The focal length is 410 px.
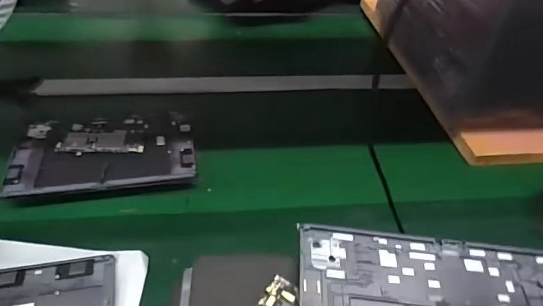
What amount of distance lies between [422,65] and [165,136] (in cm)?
47.2

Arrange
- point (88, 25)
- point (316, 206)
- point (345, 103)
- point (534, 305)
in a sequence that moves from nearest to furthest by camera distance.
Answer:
1. point (534, 305)
2. point (316, 206)
3. point (345, 103)
4. point (88, 25)

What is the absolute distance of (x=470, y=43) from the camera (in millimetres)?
612

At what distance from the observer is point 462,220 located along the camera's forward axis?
1.936ft

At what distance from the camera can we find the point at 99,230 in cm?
54.8

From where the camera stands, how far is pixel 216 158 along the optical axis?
57.4 cm

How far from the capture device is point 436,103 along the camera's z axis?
0.72m

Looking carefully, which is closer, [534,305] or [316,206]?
[534,305]

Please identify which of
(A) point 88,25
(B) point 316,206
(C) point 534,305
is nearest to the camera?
(C) point 534,305

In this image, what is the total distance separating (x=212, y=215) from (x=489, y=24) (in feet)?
1.53

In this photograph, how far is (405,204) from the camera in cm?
63.9

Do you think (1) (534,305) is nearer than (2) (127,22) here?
Yes

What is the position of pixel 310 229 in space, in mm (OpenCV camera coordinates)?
(35, 69, 374)

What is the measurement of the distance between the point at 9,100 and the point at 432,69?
80.4 cm

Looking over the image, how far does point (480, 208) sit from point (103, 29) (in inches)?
38.30

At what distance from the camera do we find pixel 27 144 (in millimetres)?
585

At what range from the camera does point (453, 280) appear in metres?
0.36

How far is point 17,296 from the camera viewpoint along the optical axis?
43.1 centimetres

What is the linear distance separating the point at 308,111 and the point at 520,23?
1.146 feet

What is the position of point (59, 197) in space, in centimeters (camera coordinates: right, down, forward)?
(-27.7, 5.8, 52.6)

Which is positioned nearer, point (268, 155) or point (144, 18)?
point (268, 155)

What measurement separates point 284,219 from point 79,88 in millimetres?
475

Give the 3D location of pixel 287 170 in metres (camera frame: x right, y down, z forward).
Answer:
(0.023, 0.024, 0.568)
